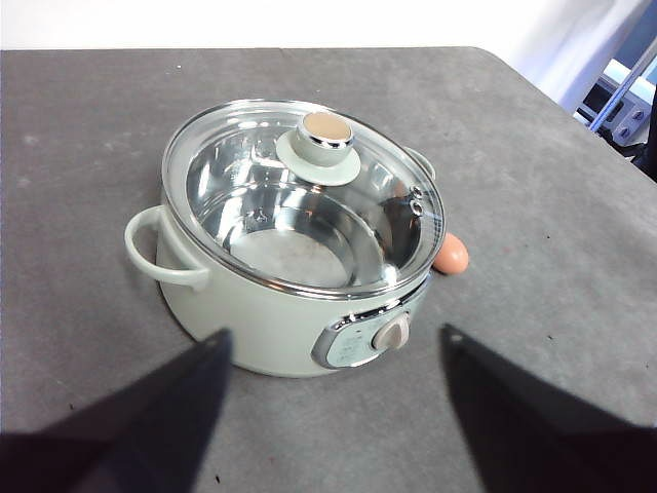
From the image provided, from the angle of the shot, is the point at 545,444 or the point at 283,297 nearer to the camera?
the point at 545,444

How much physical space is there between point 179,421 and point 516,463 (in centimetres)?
6.8

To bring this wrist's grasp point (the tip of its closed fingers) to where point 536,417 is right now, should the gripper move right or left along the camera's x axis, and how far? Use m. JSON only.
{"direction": "right", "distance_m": 0.035}

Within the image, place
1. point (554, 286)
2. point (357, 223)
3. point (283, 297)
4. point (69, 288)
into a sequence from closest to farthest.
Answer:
point (283, 297) < point (69, 288) < point (357, 223) < point (554, 286)

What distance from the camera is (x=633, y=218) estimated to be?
761 millimetres

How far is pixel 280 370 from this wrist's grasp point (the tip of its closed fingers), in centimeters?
26.2

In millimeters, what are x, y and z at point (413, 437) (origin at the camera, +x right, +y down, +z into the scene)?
(68, 167, 411)

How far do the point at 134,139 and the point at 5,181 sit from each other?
147 mm

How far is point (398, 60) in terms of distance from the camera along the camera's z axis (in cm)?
93.3

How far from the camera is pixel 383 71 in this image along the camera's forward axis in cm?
87.9

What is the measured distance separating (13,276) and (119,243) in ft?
0.299

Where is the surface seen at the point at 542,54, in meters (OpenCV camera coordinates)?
(0.546, -0.509, 1.240)

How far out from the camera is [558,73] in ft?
4.460

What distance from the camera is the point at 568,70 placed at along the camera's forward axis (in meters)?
1.369

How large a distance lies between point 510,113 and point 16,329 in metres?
0.856

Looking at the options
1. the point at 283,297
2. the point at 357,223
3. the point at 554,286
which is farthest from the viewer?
the point at 554,286

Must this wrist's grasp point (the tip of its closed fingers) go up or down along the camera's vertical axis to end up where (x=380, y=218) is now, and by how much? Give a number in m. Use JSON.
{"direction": "up", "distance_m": 0.056}

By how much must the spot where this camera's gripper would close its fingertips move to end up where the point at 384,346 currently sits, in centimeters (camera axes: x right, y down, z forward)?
(3.9, 5.3, 24.1)

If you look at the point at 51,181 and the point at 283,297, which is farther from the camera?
the point at 51,181

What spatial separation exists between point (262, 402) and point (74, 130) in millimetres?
396

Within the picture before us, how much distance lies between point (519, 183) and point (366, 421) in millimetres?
495

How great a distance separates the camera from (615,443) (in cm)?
6.3

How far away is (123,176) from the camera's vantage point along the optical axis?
0.526 metres

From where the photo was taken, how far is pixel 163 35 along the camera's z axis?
712 mm

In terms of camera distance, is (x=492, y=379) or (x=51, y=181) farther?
(x=51, y=181)

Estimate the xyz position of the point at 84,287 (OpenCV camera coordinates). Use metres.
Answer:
(-0.226, 0.036, 0.422)

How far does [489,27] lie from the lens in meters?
1.055
